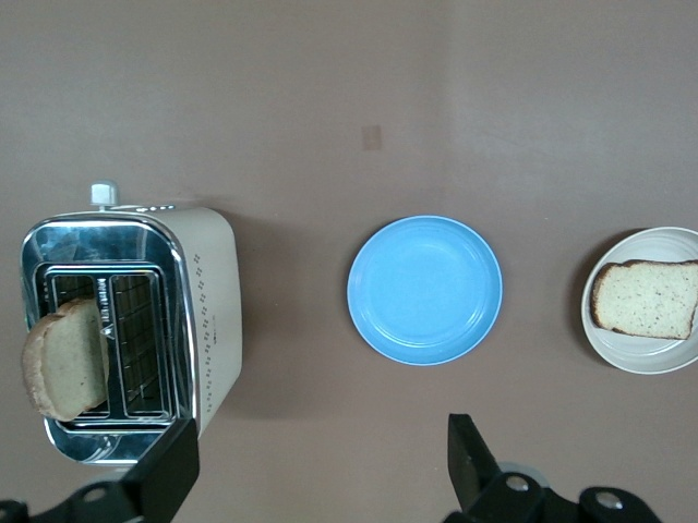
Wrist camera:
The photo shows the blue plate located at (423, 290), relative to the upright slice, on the right.
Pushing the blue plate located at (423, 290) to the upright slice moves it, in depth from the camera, closer
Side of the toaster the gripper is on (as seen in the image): right
